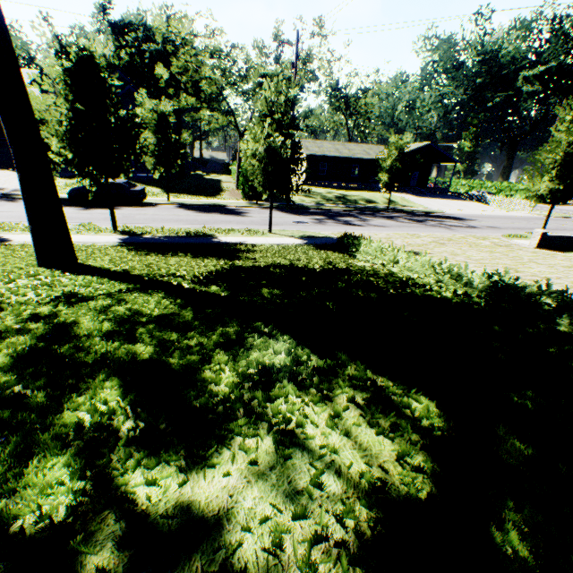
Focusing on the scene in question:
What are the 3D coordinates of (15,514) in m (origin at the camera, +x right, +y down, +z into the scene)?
(-1.49, 1.25, 1.58)

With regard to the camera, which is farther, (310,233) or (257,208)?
(257,208)

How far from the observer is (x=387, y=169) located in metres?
24.4

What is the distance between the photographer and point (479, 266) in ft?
32.3

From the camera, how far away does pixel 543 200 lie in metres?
17.6

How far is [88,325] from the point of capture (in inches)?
146

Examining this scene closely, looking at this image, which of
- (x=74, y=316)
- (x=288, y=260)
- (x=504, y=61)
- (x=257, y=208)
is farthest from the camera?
(x=504, y=61)

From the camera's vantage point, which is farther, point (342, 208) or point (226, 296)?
point (342, 208)

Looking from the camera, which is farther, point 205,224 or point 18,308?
point 205,224

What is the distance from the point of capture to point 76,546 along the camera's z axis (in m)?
1.43

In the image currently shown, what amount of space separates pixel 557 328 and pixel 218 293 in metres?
5.33

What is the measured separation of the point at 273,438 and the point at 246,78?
92.5 ft

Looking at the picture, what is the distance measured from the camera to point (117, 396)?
255cm

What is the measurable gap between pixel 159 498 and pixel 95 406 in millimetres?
1052

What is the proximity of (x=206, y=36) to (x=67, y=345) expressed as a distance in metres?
23.8

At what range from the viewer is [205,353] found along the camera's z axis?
317cm

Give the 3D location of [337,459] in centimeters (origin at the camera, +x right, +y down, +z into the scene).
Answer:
(36, 123, 203)

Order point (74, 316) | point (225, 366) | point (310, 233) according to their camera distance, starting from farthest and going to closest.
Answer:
1. point (310, 233)
2. point (74, 316)
3. point (225, 366)

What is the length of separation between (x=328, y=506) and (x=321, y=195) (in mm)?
32468

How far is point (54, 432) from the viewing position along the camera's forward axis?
6.81ft

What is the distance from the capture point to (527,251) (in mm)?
13828

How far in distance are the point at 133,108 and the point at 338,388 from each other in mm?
36393

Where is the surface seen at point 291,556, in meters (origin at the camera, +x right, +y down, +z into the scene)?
(0.03, 1.40, 1.49)
